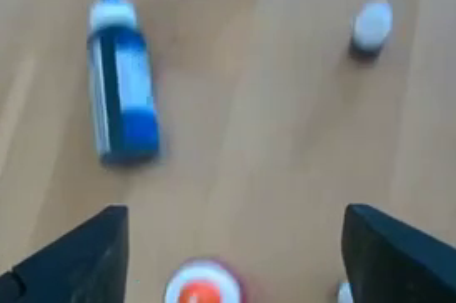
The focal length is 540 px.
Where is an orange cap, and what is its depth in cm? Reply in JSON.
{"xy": [202, 297], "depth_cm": 19.0}
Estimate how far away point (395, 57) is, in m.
0.307
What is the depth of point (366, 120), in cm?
30.0
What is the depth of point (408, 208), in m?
0.282
